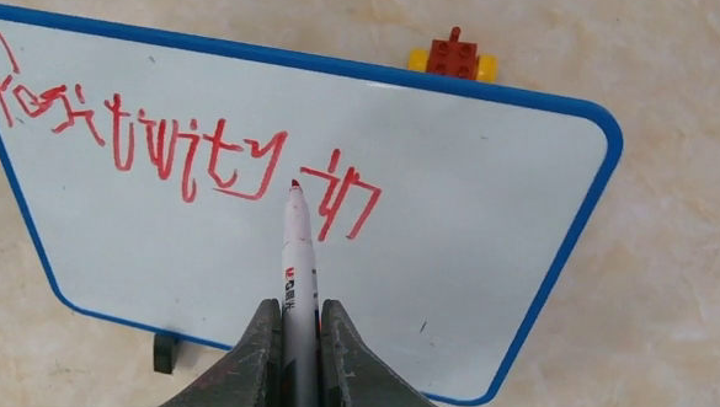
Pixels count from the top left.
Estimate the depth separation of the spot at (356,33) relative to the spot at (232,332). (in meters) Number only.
0.100
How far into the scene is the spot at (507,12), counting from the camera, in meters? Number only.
0.428
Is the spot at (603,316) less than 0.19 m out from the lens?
No
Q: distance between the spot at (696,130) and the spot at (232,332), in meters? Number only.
0.356
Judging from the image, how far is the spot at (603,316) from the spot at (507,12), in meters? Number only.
0.237
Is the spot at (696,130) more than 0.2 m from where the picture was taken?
Yes
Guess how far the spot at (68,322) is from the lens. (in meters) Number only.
0.380
